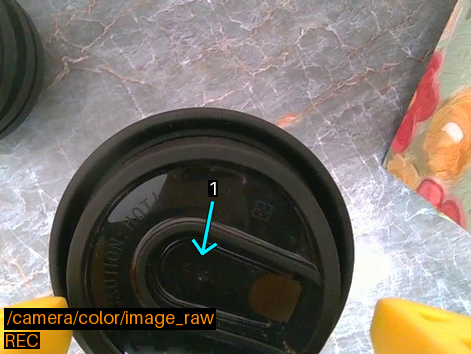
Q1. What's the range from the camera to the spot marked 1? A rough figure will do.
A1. Approximately 10 centimetres.

